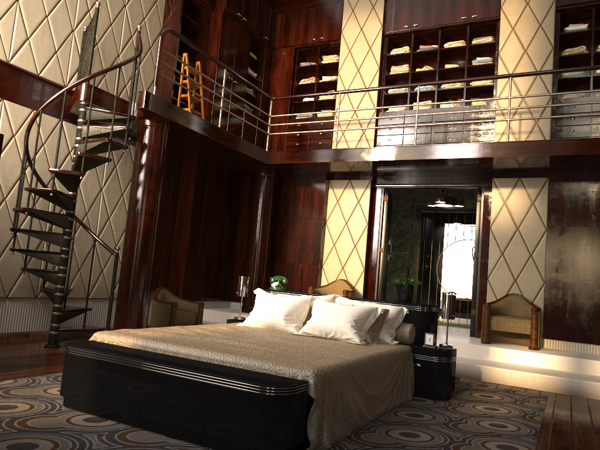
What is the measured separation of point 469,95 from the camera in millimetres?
6688

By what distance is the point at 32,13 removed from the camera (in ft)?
16.0

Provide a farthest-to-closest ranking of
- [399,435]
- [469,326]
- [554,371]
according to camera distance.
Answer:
[469,326] > [554,371] > [399,435]

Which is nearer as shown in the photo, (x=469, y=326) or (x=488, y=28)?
(x=488, y=28)

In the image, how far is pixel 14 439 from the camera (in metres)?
2.18

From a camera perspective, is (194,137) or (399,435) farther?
(194,137)

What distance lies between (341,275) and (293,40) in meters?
3.55

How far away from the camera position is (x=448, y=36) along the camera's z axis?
6.90 m

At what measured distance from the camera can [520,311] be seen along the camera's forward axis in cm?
562

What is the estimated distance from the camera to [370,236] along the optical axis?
268 inches

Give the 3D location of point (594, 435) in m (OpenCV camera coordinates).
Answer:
(1.77, 1.27, 3.13)

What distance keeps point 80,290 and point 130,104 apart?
206 centimetres

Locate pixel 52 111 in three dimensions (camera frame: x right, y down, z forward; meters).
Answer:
(-2.47, -1.14, 5.19)

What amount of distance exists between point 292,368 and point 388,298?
232 inches

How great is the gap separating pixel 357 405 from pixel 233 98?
5.18 meters

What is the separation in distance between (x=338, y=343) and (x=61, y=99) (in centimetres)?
389

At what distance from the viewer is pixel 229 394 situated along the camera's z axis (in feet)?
7.37

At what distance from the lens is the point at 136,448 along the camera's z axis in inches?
86.9

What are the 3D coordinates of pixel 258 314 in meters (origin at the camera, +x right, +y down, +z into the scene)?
(-0.31, 0.66, 3.86)

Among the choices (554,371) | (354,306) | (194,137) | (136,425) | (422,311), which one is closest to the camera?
(136,425)

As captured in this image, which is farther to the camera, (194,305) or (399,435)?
(194,305)

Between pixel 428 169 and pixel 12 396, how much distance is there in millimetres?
4839

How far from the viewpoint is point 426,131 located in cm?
658
